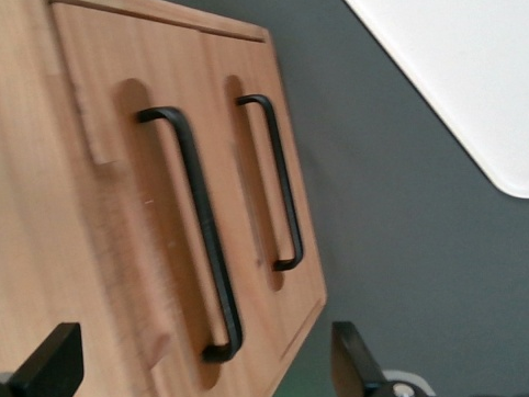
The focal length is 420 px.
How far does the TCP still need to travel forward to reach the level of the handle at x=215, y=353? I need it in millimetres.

Looks like 112 mm.

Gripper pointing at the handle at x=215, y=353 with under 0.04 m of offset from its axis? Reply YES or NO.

NO

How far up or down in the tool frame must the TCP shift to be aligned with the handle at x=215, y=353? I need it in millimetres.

It's 72 mm down in the gripper's frame.

